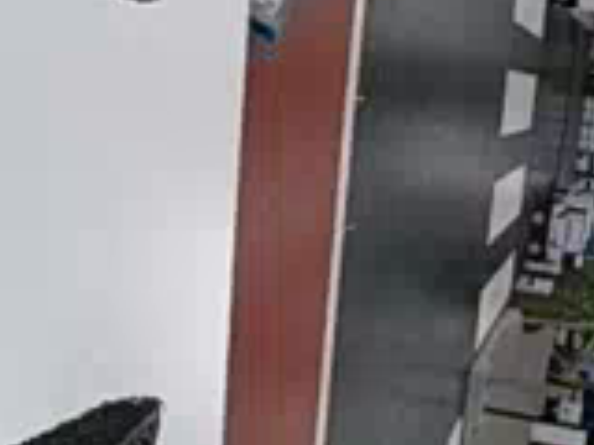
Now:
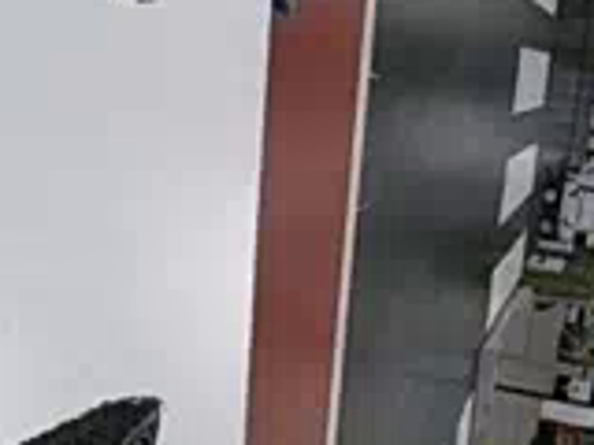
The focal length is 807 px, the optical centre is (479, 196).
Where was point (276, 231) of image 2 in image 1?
[262, 255]
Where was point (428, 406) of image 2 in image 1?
[416, 425]
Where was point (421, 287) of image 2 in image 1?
[408, 310]
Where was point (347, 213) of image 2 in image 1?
[333, 236]
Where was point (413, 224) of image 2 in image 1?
[401, 247]
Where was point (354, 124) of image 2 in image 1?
[341, 148]
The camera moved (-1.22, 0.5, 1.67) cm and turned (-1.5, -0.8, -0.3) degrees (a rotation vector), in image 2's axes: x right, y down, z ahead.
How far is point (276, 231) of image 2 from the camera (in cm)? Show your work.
Match in image 1: (262, 255)
Lens distortion: small
With the camera's turn undone = (262, 255) rotated by (1.5, 0.8, 0.3) degrees = (274, 233)
Parallax in x = 274 - 276 = -2 px, too small to triangulate
Estimated depth ~ 258.5 cm
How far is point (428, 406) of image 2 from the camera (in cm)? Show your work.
Match in image 1: (416, 425)
Lens distortion: small
With the camera's turn undone = (416, 425) rotated by (1.5, 0.8, 0.3) degrees = (427, 402)
Parallax in y = 402 - 406 = -4 px, too small to triangulate
Estimated depth ~ 502.6 cm
